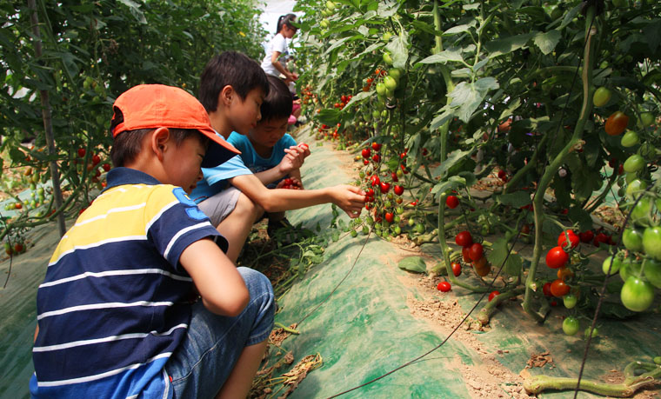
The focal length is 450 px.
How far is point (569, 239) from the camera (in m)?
1.001
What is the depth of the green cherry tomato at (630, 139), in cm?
76.6
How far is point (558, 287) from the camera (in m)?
1.042
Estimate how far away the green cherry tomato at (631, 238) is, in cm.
55.6
